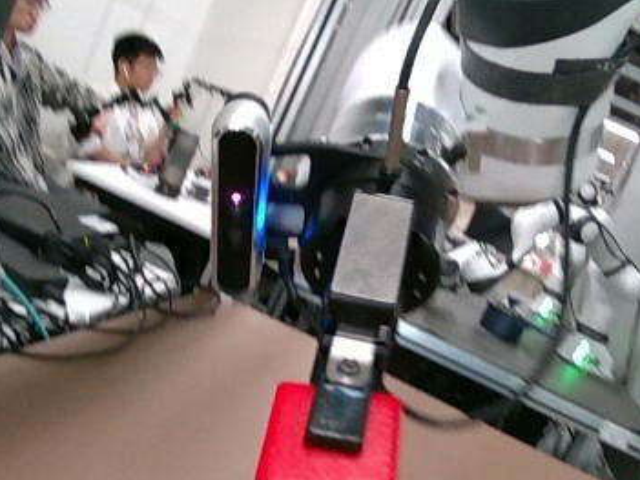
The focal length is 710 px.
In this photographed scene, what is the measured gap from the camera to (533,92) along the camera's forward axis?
1.588ft

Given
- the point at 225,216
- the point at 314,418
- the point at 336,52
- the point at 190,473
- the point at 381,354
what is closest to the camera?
the point at 314,418

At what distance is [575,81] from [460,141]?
0.092 metres

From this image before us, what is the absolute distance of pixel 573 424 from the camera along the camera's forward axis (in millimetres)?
1971

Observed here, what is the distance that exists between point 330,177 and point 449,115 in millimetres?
164

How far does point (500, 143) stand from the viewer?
0.520 m

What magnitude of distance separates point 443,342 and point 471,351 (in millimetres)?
94

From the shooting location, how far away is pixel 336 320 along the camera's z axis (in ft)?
1.079

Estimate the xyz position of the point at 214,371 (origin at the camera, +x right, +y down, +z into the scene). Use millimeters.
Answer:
(-153, 193, 1044)

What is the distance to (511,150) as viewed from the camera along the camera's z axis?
522mm

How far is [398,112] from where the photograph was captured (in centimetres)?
39.4

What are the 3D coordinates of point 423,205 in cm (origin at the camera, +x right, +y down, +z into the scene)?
(5.9, -1.9, 39.8)

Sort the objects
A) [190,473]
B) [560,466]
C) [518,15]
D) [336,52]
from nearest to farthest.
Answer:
1. [518,15]
2. [190,473]
3. [560,466]
4. [336,52]

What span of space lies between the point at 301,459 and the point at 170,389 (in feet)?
2.235

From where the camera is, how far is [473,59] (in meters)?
0.493

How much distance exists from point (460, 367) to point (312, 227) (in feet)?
5.543

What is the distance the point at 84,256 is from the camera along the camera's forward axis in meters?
1.198

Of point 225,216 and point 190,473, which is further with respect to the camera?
point 190,473

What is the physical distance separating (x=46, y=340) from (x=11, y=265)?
148mm

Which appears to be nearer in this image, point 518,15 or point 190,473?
point 518,15

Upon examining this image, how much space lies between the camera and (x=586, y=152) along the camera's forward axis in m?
0.531

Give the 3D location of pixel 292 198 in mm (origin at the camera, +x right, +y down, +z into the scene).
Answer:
(-15, -24, 407)
